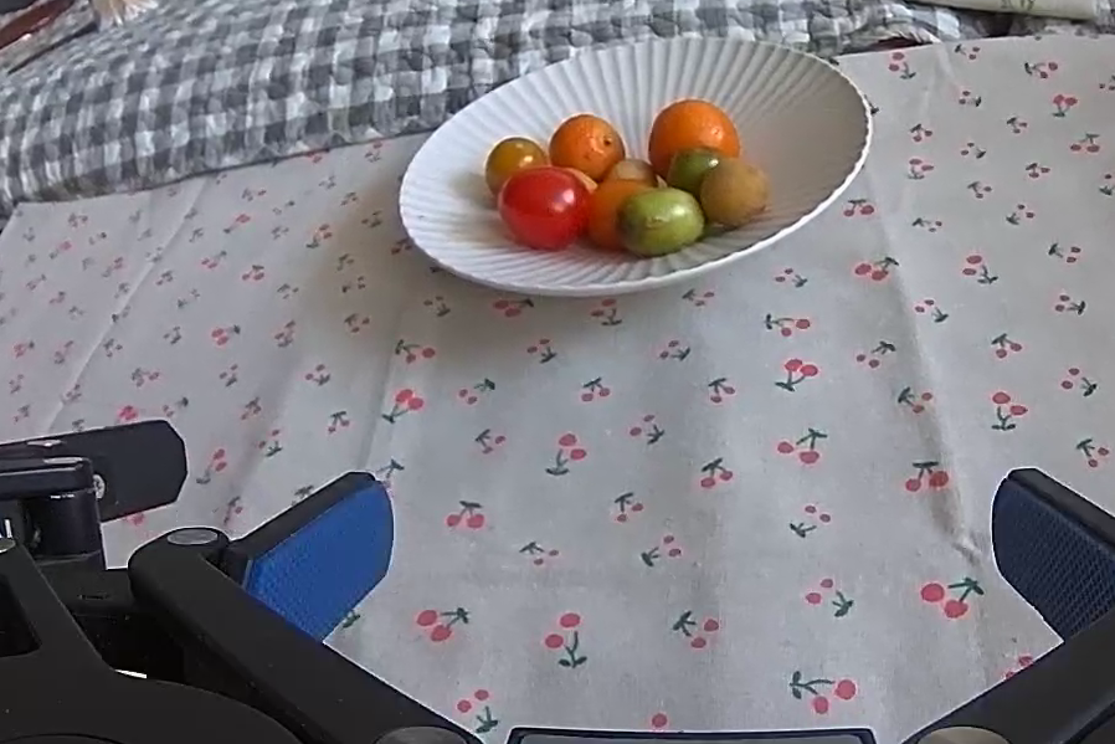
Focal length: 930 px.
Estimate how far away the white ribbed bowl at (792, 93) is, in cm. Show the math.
True span ≈ 21.4 cm
Edge pixels: (397, 192), (869, 144)
Span in pixels = √((869 − 397)² + (192 − 144)²) = 474 px
Depth = focal length × true span / span in pixels = 930 × 21.4 / 474 = 42.0 cm
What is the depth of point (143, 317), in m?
0.440
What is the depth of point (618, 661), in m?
0.252
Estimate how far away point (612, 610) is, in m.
0.267
